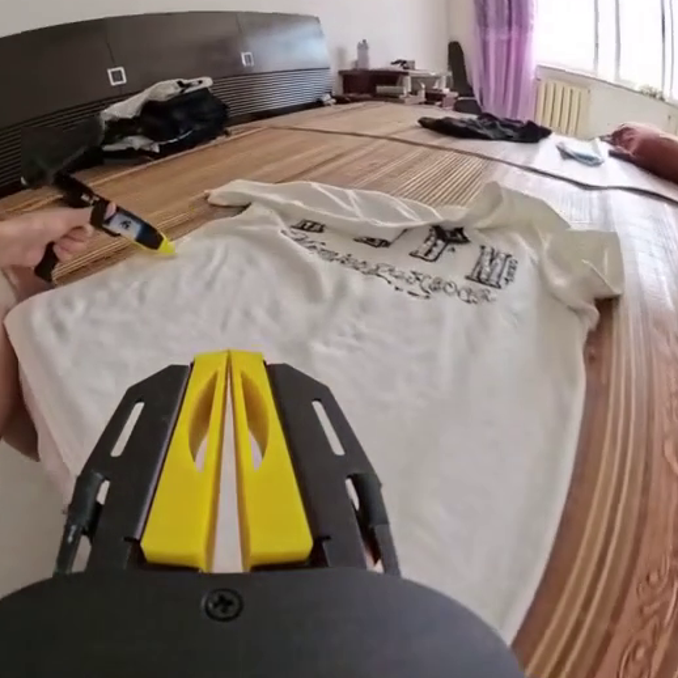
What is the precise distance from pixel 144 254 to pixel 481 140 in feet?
3.75

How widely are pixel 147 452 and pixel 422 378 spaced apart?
0.30m

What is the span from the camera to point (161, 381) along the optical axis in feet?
0.30

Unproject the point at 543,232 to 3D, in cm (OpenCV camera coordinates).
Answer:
(35.3, -16.6, 57.3)

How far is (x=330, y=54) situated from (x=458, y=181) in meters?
1.93

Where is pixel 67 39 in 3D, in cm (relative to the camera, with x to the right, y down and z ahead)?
(-90.1, -109.7, 79.5)

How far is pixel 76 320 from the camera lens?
364 millimetres

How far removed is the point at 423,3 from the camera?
8.430ft

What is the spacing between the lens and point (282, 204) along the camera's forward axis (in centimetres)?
56.6

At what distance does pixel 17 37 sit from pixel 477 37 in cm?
396.5

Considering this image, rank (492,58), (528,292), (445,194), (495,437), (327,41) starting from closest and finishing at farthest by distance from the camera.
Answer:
(495,437)
(528,292)
(445,194)
(327,41)
(492,58)

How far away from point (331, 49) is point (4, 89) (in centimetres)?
196.2

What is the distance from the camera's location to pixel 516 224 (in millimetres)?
586

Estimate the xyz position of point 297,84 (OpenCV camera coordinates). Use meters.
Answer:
(-0.156, -1.424, 1.781)

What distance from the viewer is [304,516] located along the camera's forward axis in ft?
0.22

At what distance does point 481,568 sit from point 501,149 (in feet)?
3.77

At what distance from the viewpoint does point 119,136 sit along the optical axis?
0.93m

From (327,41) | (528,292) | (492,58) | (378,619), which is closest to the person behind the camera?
(378,619)

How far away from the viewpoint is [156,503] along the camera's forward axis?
0.205 feet

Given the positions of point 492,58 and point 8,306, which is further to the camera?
point 492,58

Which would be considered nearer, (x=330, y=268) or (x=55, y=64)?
(x=330, y=268)

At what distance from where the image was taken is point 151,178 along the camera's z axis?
30.73 inches

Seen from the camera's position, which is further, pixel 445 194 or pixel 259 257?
pixel 445 194
